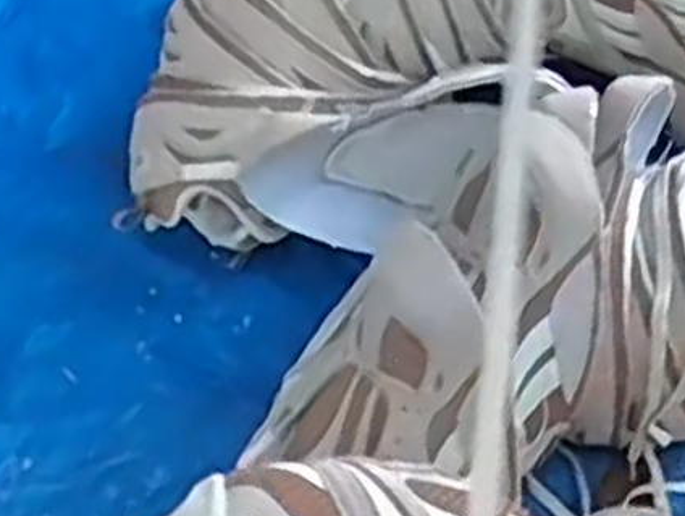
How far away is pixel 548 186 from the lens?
63.9 cm

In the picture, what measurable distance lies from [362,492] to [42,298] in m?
0.541

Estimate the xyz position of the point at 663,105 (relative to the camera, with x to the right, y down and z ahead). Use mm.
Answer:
(207, -98, 733)

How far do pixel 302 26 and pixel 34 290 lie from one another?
10.87 inches

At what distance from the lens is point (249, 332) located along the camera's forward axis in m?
0.819

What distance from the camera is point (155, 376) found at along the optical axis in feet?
2.672

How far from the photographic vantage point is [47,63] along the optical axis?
0.961m

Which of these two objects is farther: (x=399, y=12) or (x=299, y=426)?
(x=399, y=12)

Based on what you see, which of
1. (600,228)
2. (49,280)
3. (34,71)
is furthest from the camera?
(34,71)

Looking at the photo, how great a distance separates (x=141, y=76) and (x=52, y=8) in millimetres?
117

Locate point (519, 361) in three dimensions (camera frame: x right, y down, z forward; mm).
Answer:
(99, 58, 650)

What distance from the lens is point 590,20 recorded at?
31.63 inches

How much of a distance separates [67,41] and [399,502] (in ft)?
2.302

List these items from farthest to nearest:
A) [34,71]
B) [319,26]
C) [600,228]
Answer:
[34,71]
[319,26]
[600,228]

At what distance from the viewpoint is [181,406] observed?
802mm

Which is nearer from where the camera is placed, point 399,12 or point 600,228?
point 600,228

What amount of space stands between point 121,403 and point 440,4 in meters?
0.345

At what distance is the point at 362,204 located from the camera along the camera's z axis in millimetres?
801

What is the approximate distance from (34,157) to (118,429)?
0.791ft

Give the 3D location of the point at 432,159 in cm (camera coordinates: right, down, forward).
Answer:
(6.2, -6.8, 80.4)

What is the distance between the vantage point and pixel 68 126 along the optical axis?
927 mm

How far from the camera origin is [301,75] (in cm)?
77.9

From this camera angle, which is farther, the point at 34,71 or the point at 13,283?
the point at 34,71
